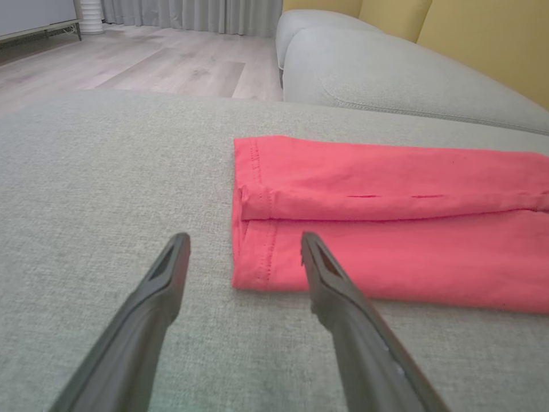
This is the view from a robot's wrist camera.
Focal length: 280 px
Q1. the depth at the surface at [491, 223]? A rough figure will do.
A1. Approx. 19 centimetres

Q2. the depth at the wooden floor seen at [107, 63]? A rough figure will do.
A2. Approx. 175 centimetres

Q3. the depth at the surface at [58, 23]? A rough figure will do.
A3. Approx. 196 centimetres

